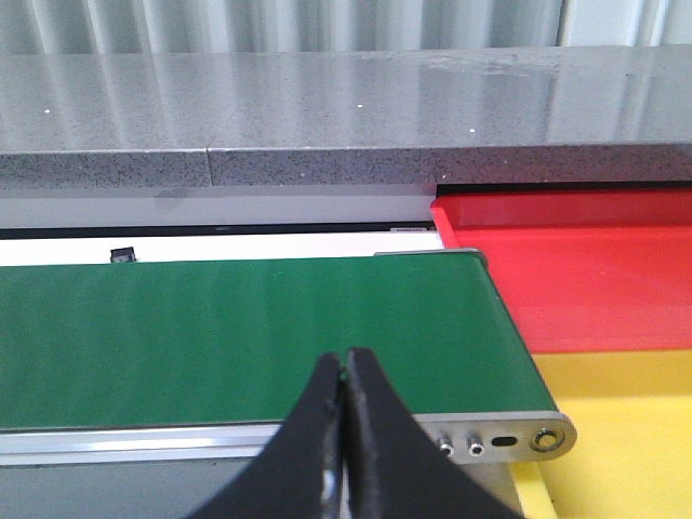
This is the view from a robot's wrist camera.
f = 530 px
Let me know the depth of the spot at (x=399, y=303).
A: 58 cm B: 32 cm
B: 32 cm

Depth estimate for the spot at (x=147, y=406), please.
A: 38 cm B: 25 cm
B: 25 cm

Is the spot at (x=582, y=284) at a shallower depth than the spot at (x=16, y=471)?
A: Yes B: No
B: No

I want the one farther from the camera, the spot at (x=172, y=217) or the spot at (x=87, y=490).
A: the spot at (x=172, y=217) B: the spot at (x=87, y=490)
A: the spot at (x=172, y=217)

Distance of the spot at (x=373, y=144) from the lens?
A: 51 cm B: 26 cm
A: 51 cm

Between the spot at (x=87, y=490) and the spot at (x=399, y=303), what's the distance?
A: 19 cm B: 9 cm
A: 19 cm

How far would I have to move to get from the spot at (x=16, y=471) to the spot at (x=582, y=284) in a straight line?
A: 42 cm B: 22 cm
A: 42 cm

